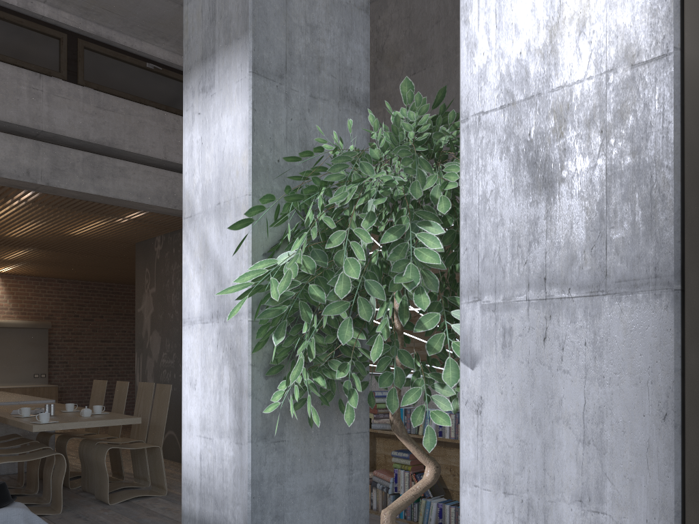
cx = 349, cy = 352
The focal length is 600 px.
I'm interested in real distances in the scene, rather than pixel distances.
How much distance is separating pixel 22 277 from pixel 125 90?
26.1 ft

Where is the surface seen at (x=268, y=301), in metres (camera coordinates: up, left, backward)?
(0.12, 0.20, -1.45)

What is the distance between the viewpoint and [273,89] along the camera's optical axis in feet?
5.90

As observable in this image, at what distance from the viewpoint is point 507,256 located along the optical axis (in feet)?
3.67

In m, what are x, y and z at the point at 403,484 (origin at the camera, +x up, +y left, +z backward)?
(-1.21, -0.49, -5.44)

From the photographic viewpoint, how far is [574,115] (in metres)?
1.03

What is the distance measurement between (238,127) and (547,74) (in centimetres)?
101

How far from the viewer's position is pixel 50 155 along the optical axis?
6.20 m

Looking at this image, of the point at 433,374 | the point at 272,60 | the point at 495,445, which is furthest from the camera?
the point at 272,60

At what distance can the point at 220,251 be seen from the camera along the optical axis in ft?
6.08

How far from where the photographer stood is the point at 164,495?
6.42 meters

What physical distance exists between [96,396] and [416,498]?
689 centimetres

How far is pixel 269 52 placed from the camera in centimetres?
179

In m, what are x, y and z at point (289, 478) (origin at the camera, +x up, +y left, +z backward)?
(-0.39, 0.18, -1.83)

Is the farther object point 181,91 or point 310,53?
point 181,91

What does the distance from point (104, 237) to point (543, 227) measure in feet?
29.3

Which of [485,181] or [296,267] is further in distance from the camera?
[296,267]

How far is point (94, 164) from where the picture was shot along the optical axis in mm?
6509

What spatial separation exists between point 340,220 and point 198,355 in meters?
0.66

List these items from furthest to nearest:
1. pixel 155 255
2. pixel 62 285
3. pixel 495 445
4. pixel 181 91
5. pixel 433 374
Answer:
pixel 62 285 → pixel 155 255 → pixel 181 91 → pixel 433 374 → pixel 495 445

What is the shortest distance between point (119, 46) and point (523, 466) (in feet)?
24.1

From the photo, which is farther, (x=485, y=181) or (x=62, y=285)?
(x=62, y=285)

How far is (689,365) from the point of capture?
2.92 ft
